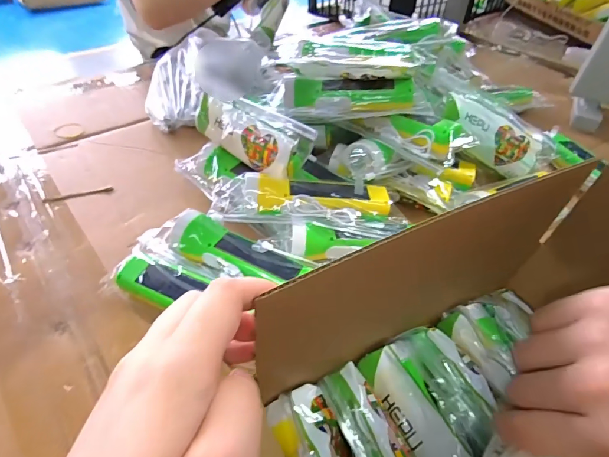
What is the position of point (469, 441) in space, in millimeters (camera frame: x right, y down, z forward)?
(109, 141, 252)

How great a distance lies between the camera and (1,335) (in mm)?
355

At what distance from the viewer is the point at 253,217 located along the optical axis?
40.8cm

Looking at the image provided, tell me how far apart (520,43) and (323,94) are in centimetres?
85.8

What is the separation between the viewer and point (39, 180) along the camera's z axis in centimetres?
52.3

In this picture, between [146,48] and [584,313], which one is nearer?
[584,313]

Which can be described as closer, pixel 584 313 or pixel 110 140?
pixel 584 313

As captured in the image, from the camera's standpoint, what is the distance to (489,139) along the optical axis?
51.1 centimetres

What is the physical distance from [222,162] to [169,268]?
0.586 ft

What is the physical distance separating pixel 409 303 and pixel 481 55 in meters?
0.829

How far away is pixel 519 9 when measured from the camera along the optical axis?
3.574ft

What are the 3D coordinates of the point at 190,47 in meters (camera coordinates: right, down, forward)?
(-0.197, -0.310, 0.647)

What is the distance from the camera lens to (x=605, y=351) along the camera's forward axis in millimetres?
170

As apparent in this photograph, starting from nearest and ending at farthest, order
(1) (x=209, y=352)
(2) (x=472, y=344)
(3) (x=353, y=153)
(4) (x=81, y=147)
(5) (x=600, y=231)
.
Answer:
(1) (x=209, y=352) → (5) (x=600, y=231) → (2) (x=472, y=344) → (3) (x=353, y=153) → (4) (x=81, y=147)

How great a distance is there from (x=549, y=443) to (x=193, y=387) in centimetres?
17.2

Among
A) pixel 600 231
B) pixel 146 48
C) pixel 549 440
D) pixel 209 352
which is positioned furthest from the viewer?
pixel 146 48

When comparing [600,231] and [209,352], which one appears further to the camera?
[600,231]

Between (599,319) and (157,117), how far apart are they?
626 millimetres

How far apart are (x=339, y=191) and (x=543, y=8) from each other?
1.005m

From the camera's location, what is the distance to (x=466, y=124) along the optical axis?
49.8 centimetres

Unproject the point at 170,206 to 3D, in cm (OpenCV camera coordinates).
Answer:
(-18.3, -3.0, 51.2)

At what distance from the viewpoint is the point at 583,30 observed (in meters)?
0.960

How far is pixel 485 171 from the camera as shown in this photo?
54.6cm
